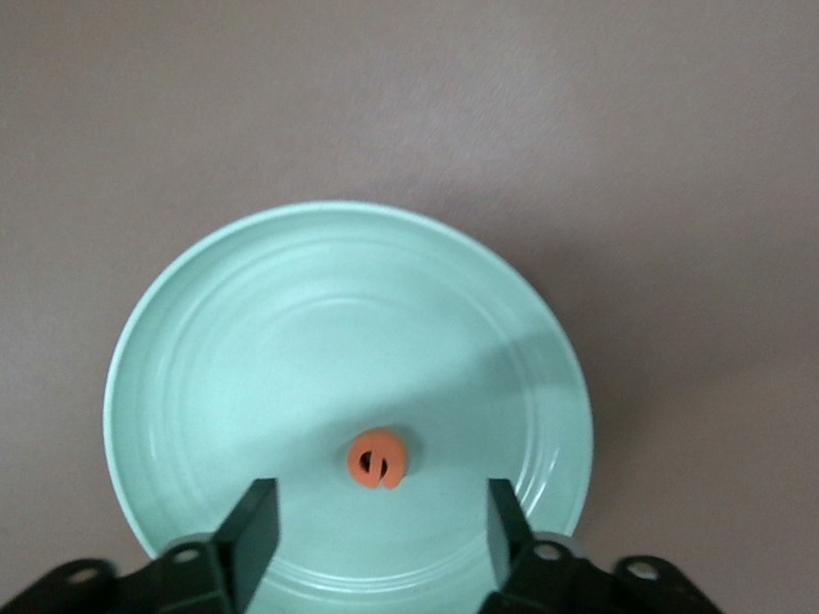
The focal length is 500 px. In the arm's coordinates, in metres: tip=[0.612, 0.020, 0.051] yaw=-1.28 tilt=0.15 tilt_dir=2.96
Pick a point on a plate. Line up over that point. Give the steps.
Plate: pixel (257, 333)
Where the gripper would land: (396, 434)
Error right in the picture ~ -0.057 m
Error up in the picture ~ 0.044 m
Picture right, in the arm's axes = (cos(yaw), sin(yaw)) = (cos(-1.28), sin(-1.28)) = (0.287, -0.958)
Picture up, in the arm's axes = (-sin(yaw), cos(yaw)) = (0.958, 0.287)
Move = error right * picture right + error up * picture up = -0.057 * (0.287, -0.958) + 0.044 * (0.958, 0.287) = (0.026, 0.067) m
New position = tip + move = (0.612, 0.020) + (0.026, 0.067) = (0.638, 0.087) m
Distance to move = sqrt(0.026**2 + 0.067**2) = 0.072 m
Lined up before moving (within 0.02 m)? 0.072 >= 0.02, so no
